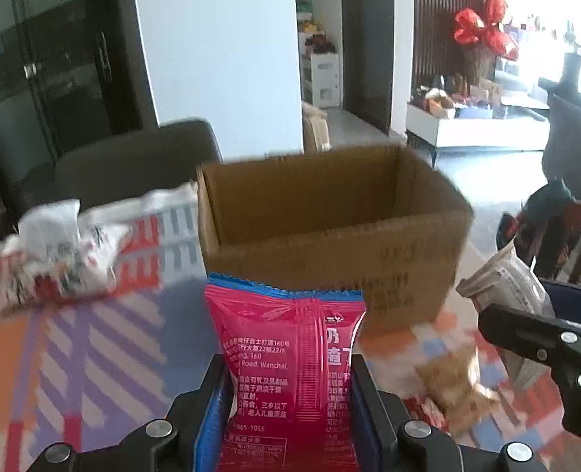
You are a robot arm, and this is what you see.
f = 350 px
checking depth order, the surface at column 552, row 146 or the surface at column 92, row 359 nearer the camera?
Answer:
The surface at column 92, row 359.
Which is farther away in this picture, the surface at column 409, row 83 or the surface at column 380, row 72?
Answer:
The surface at column 380, row 72.
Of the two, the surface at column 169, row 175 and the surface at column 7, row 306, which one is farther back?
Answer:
The surface at column 169, row 175.
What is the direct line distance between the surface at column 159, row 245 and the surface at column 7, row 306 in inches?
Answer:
11.2 inches.
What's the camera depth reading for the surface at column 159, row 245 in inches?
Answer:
20.2 inches.
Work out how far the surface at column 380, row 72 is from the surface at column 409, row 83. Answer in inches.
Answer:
24.7 inches.
